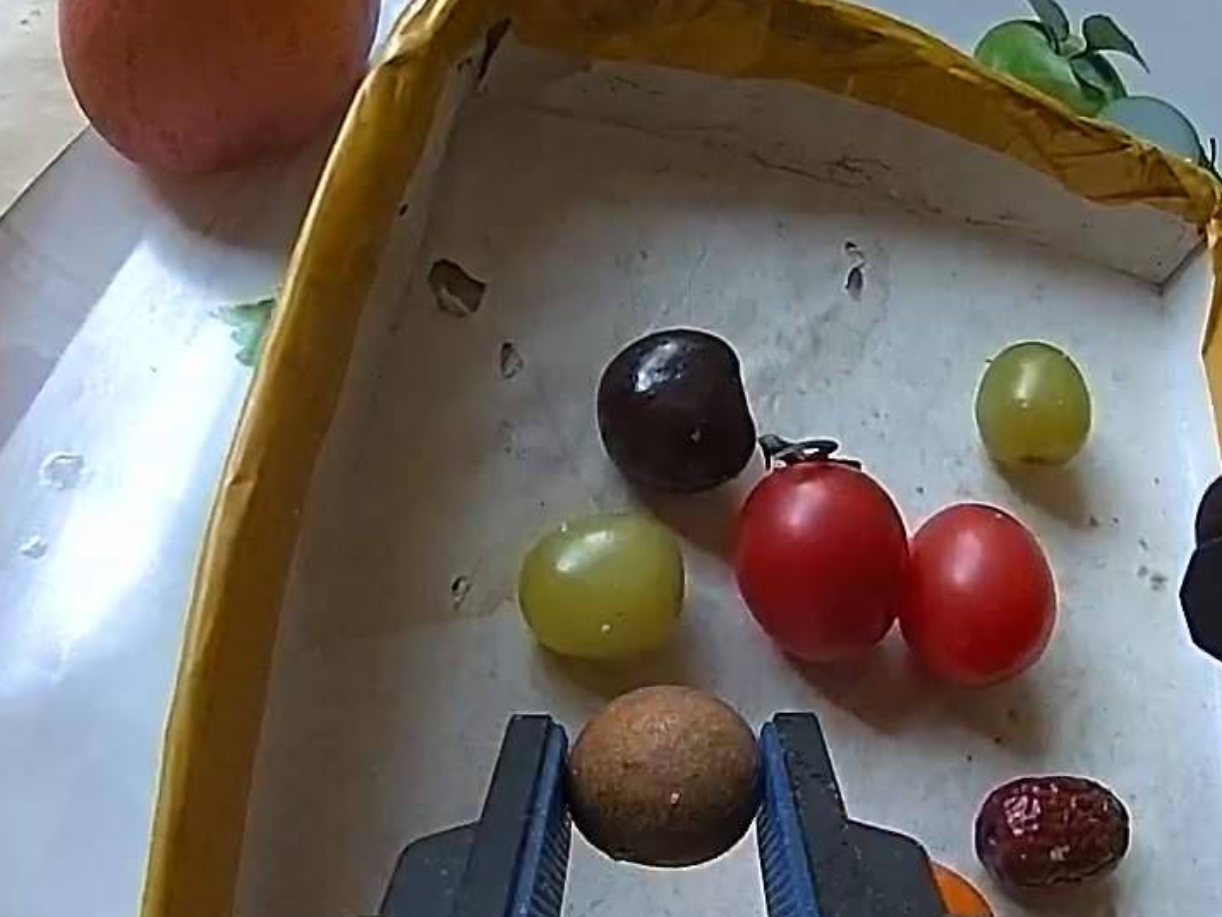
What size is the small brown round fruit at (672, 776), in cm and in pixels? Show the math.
Real size: about 2.0 cm
Edge pixels: (567, 776), (761, 776)
Size in pixels = 761 - 567 = 194 px
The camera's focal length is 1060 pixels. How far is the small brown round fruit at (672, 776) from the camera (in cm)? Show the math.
Depth = focal length * real size / size in pixels = 1060 * 2.0 / 194 = 10.9 cm
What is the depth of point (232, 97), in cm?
17.2
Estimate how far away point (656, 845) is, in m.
0.11
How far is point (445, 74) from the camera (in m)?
0.17
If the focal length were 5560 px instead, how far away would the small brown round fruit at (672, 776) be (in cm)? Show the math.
Depth = focal length * real size / size in pixels = 5560 * 2.0 / 194 = 57.3 cm
